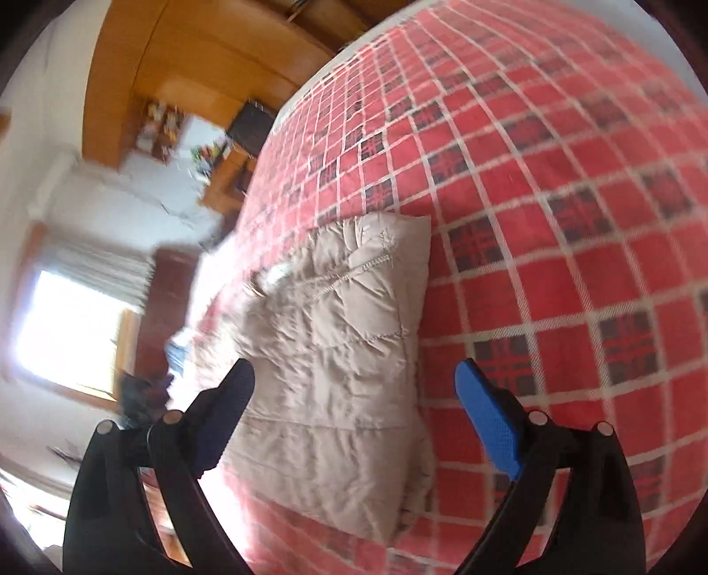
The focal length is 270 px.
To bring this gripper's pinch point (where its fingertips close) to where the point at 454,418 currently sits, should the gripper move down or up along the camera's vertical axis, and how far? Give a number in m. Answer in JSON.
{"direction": "down", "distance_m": 0.063}

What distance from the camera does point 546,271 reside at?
167mm

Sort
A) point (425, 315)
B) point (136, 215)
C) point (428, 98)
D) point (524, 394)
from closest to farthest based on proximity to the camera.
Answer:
point (524, 394) → point (425, 315) → point (428, 98) → point (136, 215)

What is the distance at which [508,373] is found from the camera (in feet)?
0.553

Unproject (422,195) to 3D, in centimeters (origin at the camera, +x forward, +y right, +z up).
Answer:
(27.6, 7.1, 10.2)

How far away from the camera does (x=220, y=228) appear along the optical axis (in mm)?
2707

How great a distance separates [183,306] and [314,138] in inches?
98.69

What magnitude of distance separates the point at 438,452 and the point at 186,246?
3179 millimetres

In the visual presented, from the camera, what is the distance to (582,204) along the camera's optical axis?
6.00 inches

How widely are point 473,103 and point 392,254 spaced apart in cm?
22.9

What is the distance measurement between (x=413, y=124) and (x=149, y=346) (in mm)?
2784

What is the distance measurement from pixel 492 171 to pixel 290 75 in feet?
6.653

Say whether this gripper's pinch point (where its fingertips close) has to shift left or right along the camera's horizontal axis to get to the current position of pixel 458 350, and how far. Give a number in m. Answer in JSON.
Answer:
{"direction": "right", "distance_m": 0.080}

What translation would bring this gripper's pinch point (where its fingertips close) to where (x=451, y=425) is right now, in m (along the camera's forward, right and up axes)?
(0.055, 0.073, -0.070)

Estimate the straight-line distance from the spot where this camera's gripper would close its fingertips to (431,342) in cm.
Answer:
11.2

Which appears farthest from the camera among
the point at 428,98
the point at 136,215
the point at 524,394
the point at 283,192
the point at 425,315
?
the point at 136,215

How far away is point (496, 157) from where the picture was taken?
220mm

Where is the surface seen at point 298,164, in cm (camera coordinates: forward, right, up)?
(55.5, -13.1, 28.0)

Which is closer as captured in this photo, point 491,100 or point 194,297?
point 491,100

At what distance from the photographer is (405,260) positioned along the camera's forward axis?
23.7cm

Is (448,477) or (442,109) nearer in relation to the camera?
(448,477)

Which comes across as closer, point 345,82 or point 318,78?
point 345,82

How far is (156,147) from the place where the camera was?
89.10 inches

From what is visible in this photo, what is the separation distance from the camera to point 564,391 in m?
0.134

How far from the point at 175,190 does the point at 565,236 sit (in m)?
3.581

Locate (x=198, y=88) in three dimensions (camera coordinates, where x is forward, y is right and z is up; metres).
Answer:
(1.429, -1.261, 1.602)

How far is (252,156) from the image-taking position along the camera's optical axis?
2055 millimetres
